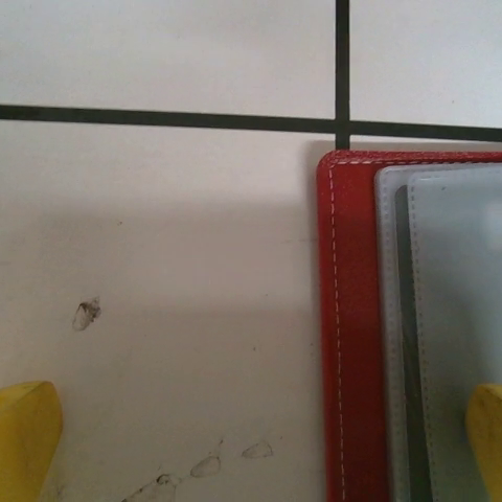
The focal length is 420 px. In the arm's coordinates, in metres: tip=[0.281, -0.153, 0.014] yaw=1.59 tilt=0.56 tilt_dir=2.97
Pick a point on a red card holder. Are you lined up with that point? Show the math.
Red card holder: pixel (356, 434)
Going straight down, the gripper lands at: (259, 395)
Error right in the image ≈ 0.023 m
Error up in the image ≈ -0.008 m
Image right, in the arm's axes = (cos(yaw), sin(yaw)) = (cos(1.59), sin(1.59)) = (-0.019, 1.000)
Image up, in the arm's axes = (-sin(yaw), cos(yaw)) = (-1.000, -0.019)
Move = error right · image right + error up · image up = 0.023 · (-0.019, 1.000) + (-0.008) · (-1.000, -0.019) = (0.008, 0.023) m
Goal = tip + move = (0.281, -0.153) + (0.008, 0.023) = (0.289, -0.130) m
Length of the move = √(0.008² + 0.023²) = 0.024 m
Lined up (within 0.02 m)? 0.024 ≥ 0.02, so no
